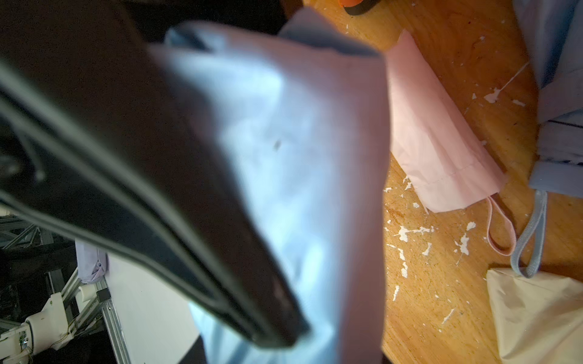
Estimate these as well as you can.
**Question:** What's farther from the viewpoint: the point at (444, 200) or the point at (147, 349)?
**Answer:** point at (147, 349)

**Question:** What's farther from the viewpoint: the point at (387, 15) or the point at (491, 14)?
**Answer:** point at (387, 15)

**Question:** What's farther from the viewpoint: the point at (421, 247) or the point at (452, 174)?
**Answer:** point at (421, 247)

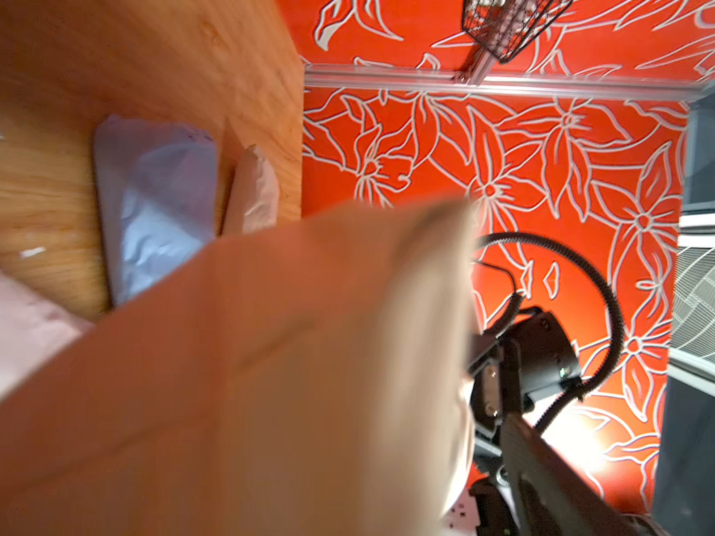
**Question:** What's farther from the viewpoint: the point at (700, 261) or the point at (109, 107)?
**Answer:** point at (700, 261)

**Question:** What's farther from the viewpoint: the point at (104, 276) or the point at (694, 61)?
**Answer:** point at (694, 61)

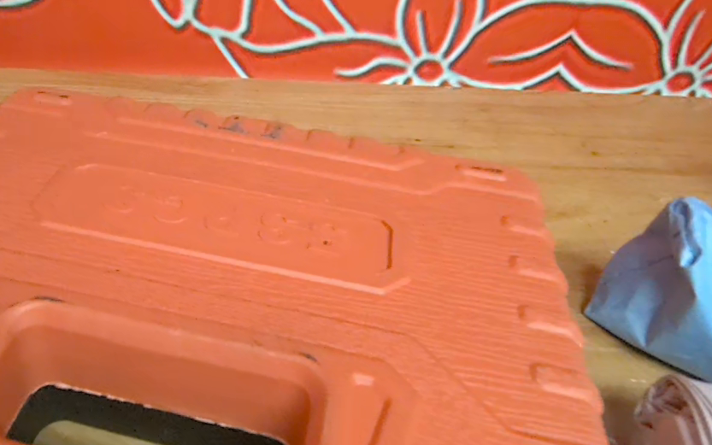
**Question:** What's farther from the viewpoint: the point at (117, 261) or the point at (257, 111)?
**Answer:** point at (257, 111)

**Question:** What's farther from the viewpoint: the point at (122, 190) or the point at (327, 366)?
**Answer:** point at (122, 190)

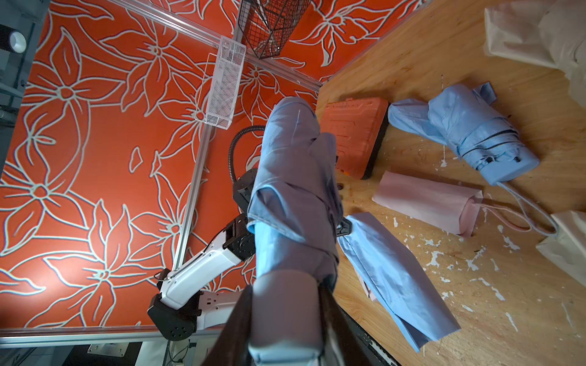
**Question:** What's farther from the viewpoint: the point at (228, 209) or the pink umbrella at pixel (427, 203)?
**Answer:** point at (228, 209)

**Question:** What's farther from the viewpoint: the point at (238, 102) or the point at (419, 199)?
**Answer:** point at (238, 102)

